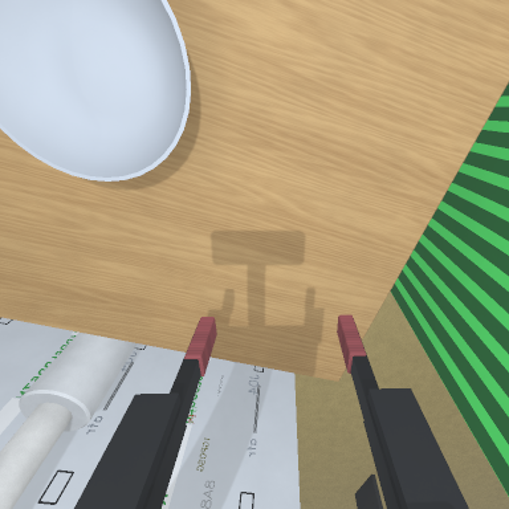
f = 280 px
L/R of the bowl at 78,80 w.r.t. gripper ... left
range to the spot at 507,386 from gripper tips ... 381 mm
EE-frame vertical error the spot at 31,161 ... 75 mm up
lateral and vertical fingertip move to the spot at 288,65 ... 10 mm right and 146 mm up
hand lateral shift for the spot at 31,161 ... 217 mm left
